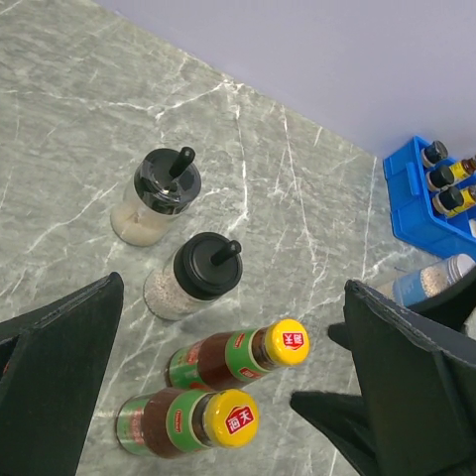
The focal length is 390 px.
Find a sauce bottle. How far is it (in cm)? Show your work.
Location: (168, 423)
Edge pixels: (187, 391), (187, 453)
Span in pixels = 453 - 391 = 62 px
True span: about 4.0 cm
Distance = focal length * true span / span in pixels = 390 * 4.0 / 62 = 25.2 cm
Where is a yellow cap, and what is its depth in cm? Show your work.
Location: (232, 418)
Edge pixels: (204, 418), (258, 418)
Span in pixels = 258 - 204 = 54 px
True span: about 3.3 cm
Distance = focal length * true span / span in pixels = 390 * 3.3 / 54 = 23.8 cm
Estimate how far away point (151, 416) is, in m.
0.289
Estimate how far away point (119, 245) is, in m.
0.435
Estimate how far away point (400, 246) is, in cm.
73.3
